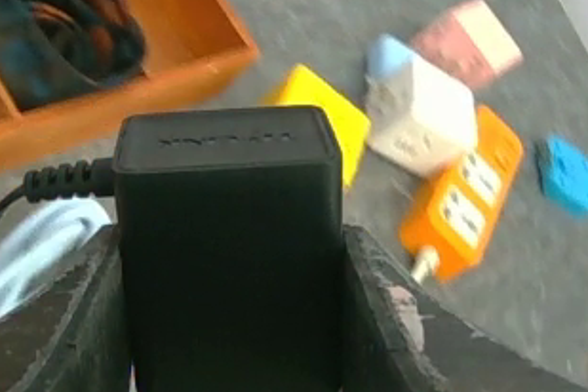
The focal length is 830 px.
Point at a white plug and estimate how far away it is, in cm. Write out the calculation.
Pixel: (421, 101)
Opposite edges: (372, 89), (470, 148)
Size in the image = √((470 - 372)² + (148 - 89)²) = 114 px
True size ≈ 8.1 cm
Distance = focal length × true size / size in the image = 830 × 8.1 / 114 = 59.0 cm
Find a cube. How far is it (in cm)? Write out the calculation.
Pixel: (467, 42)
Opposite edges: (440, 15), (492, 81)
Size in the image = √((492 - 440)² + (81 - 15)²) = 84 px
True size ≈ 6.5 cm
Distance = focal length × true size / size in the image = 830 × 6.5 / 84 = 64.2 cm
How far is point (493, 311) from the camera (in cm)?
58.0
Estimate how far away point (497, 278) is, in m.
0.601
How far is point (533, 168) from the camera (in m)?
0.712
